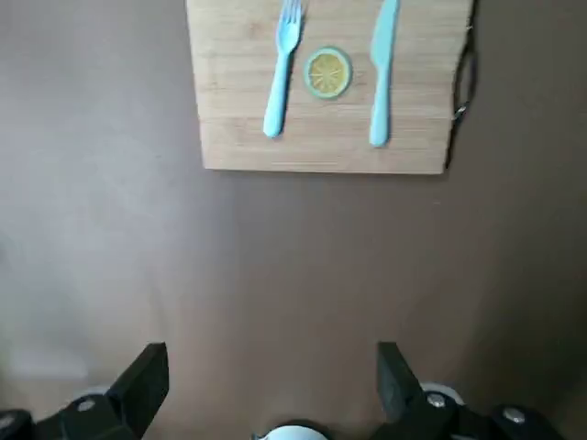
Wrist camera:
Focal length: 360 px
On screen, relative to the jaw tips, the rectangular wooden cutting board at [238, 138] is higher.
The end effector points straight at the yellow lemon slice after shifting 4.9 cm right and 20.8 cm up.
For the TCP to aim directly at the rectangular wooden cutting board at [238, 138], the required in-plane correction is 7.0 cm left and 12.9 cm up.
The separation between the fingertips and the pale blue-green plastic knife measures 39.0 cm.
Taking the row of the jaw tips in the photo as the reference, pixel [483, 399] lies below it.
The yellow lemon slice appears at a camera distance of 44.4 cm.
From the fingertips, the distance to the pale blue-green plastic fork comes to 38.2 cm.
